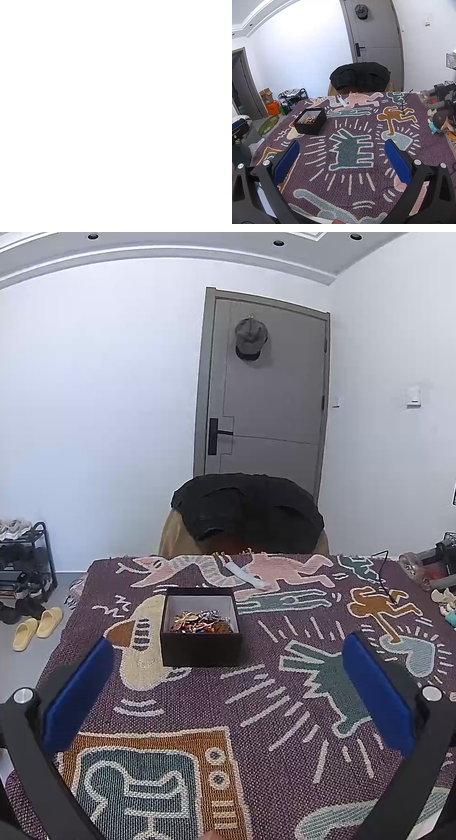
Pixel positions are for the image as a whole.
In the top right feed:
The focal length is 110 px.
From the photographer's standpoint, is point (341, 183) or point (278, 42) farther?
point (278, 42)

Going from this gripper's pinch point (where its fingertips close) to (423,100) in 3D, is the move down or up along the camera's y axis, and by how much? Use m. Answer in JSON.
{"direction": "up", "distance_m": 0.096}

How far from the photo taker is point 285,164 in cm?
7.5

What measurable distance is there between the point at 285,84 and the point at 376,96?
214.1cm

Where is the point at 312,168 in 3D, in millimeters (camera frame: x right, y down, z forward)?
(-96, 174, 282)

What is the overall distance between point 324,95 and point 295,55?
40.45 inches

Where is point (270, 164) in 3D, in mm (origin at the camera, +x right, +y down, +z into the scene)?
(-58, 42, 61)

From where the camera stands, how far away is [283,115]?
2.274 meters

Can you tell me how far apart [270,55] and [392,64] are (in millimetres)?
2513

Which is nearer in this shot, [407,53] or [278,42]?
[407,53]

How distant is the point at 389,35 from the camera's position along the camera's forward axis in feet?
4.212

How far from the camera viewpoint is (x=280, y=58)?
5.606 ft

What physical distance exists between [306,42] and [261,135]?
82.37 inches

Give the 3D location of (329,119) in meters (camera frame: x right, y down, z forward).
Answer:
(-0.070, 0.035, 0.497)

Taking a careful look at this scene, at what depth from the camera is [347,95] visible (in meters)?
0.642

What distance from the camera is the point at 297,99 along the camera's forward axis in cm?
200.9

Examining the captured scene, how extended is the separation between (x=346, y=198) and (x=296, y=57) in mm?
2163

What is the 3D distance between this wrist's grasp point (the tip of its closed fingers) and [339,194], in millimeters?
186

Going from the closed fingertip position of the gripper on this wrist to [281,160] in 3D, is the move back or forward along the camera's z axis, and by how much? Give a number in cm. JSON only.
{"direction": "back", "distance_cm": 5.8}

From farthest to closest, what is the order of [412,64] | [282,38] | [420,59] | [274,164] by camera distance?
[282,38], [412,64], [420,59], [274,164]

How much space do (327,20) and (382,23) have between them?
920 mm

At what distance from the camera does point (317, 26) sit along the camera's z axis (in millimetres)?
1339

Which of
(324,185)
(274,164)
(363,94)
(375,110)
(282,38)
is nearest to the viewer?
(274,164)

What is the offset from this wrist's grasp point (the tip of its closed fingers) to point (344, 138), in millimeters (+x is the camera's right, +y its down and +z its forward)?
(4, 61, 245)

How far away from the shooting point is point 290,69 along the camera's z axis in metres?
1.834

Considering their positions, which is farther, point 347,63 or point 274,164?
point 347,63

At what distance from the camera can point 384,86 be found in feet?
2.393
